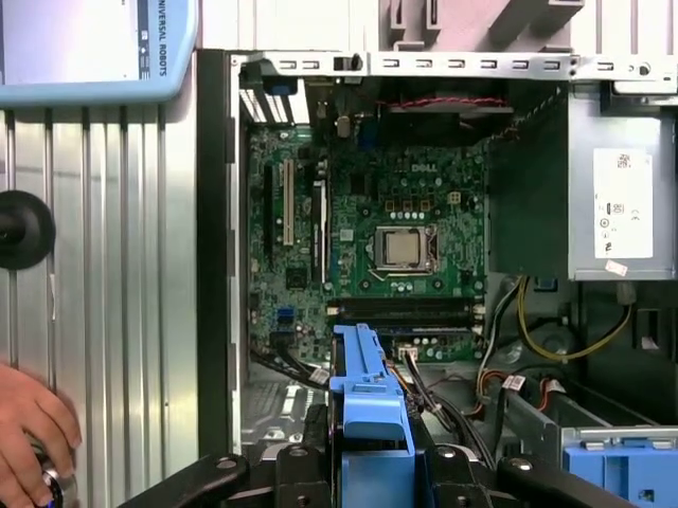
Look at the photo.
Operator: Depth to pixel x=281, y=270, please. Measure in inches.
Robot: 17.0 inches.
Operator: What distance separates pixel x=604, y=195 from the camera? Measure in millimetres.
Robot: 297 millimetres.
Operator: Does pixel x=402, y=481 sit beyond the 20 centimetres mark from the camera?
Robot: No.
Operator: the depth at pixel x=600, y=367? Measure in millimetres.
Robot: 411 millimetres.
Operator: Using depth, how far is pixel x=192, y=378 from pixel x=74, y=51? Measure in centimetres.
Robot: 35.4 centimetres.
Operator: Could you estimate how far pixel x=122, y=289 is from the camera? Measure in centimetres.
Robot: 44.7 centimetres.
